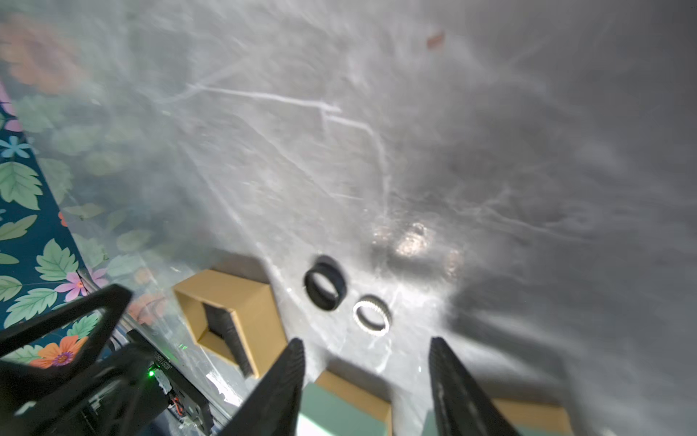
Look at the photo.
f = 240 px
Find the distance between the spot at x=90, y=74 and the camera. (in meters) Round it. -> about 0.19 meters
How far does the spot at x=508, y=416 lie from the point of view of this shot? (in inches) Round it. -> about 4 inches
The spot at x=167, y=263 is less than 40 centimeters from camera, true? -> yes
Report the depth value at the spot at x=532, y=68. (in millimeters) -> about 65 millimeters
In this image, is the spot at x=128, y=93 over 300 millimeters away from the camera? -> no
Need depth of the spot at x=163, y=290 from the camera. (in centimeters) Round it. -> about 27 centimeters
